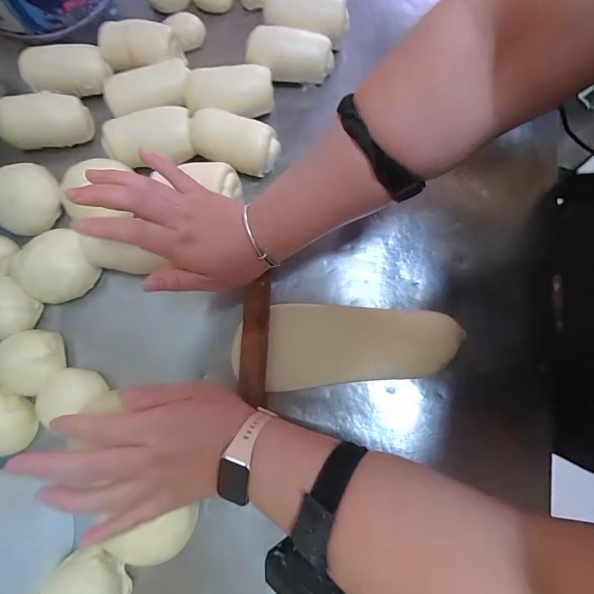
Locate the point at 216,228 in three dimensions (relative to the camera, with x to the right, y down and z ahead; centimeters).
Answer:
(-6.6, -5.6, 27.8)

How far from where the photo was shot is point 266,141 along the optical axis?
35.7 centimetres

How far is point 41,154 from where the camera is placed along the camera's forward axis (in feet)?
1.309

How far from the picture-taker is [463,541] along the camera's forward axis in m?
0.169

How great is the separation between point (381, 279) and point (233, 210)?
0.174 m

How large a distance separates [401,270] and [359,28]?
0.321m

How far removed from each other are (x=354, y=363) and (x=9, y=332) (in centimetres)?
34.4

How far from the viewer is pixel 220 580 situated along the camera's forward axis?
1.003 ft

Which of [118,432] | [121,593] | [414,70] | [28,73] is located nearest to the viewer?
[414,70]

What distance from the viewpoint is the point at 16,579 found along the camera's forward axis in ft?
0.883

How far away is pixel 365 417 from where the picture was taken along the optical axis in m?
0.334

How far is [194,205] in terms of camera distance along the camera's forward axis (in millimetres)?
279

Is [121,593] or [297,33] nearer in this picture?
[121,593]

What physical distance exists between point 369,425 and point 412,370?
6.8cm

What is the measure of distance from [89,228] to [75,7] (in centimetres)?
39.0

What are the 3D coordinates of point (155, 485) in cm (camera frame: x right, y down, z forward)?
(-10.0, 13.4, 23.9)

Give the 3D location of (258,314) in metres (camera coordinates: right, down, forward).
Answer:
(-0.037, 0.017, 0.327)

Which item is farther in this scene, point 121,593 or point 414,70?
point 121,593

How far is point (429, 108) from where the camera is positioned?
0.217 m

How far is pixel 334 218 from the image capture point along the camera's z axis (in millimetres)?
274

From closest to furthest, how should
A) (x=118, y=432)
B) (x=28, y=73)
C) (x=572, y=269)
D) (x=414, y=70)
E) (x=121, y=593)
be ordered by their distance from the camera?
(x=414, y=70) → (x=118, y=432) → (x=121, y=593) → (x=572, y=269) → (x=28, y=73)

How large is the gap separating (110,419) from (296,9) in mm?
465

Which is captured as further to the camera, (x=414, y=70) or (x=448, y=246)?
(x=448, y=246)
